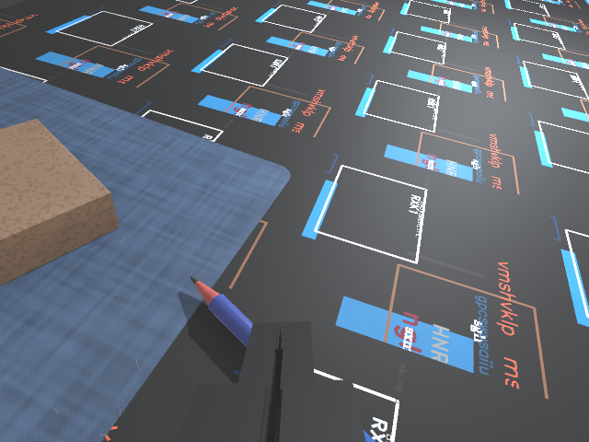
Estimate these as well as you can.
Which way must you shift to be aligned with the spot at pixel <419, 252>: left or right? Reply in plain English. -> For alignment with the spot at pixel <419, 252>, the direction of travel is right.
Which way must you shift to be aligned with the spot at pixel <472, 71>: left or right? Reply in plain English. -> For alignment with the spot at pixel <472, 71>, the direction of travel is right.
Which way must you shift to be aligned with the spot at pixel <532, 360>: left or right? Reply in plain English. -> For alignment with the spot at pixel <532, 360>, the direction of travel is right.
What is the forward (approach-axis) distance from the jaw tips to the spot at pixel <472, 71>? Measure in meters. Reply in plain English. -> The axial distance from the jaws to the spot at pixel <472, 71> is 0.337 meters.
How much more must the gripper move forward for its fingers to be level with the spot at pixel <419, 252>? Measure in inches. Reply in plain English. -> The spot at pixel <419, 252> lies ahead of the gripper tips, along the gripper axis, by 3.4 inches.
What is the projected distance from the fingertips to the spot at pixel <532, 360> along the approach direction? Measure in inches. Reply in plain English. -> Counting only the direction the gripper points, the spot at pixel <532, 360> is ahead of the jaw tips by 1.3 inches.
